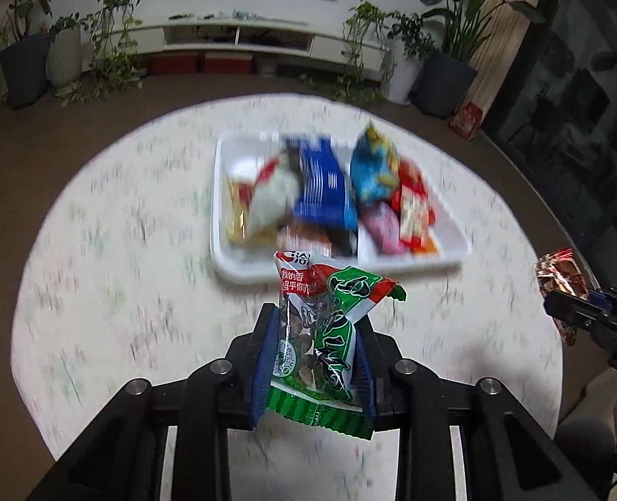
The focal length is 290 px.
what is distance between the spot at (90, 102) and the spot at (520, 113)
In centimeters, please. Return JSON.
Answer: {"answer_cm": 340.3}
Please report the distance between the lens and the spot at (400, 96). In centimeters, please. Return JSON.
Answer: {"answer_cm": 187.4}
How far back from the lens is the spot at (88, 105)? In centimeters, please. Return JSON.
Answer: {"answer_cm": 118.0}
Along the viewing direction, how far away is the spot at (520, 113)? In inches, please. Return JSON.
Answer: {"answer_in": 74.2}
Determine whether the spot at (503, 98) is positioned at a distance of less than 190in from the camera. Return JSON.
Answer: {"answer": true}
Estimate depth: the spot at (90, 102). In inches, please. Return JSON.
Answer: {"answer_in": 47.2}
